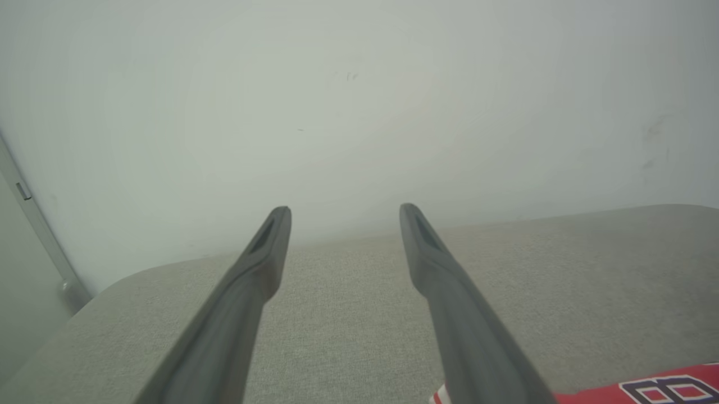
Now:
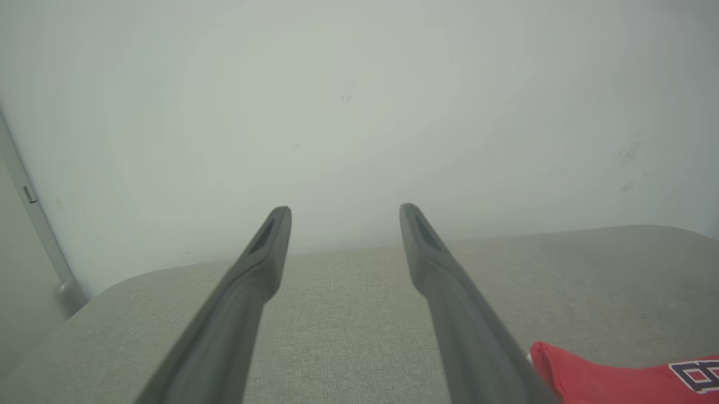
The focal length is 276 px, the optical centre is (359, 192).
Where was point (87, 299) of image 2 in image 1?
[91, 297]
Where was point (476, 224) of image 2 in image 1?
[491, 208]
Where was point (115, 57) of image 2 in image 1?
[102, 40]
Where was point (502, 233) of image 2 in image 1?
[518, 216]
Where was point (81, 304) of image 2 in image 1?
[84, 303]
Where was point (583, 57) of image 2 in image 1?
[606, 25]
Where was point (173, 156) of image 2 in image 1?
[170, 145]
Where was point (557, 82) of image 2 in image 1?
[578, 53]
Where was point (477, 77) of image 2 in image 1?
[492, 49]
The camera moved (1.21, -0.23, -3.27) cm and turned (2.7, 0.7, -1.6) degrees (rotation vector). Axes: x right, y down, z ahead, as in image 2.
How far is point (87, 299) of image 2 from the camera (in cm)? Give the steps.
Same point in image 1: (91, 297)
Lens distortion: too large to triangulate
Depth by eye ≈ 63.5 cm
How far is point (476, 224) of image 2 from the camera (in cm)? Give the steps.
Same point in image 1: (491, 208)
Lens distortion: small
Corrected for the turn = (491, 208) rotated by (-2.7, -0.7, 1.6) degrees = (487, 225)
Disparity in x = 487 − 476 = 11 px
Pixels from centre = 487 − 359 = 128 px
Depth = (focal length × move right − pixels from centre × move ahead) / disparity = (276 × 1.21 − 128 × (-3.27)) / 11 = (333.96 − (-418.56)) / 11 = 752.52 / 11 = 68.4 cm
